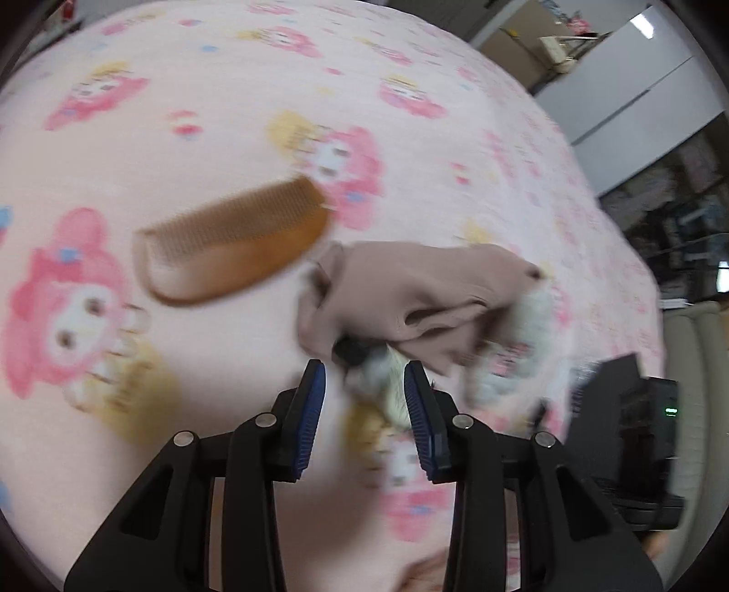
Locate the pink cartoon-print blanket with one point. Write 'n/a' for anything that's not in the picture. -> x=227, y=91
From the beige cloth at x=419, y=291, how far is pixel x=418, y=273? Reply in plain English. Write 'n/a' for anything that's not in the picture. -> 9 mm
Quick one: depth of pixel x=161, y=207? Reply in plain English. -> Somewhere near 106 mm.
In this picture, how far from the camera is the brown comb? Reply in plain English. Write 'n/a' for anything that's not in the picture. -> Around 128 mm.
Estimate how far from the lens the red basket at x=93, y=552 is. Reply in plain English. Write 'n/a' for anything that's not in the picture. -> n/a
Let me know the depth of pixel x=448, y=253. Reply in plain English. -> 146 mm.
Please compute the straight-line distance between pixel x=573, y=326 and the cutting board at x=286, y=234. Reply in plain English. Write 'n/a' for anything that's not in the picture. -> n/a
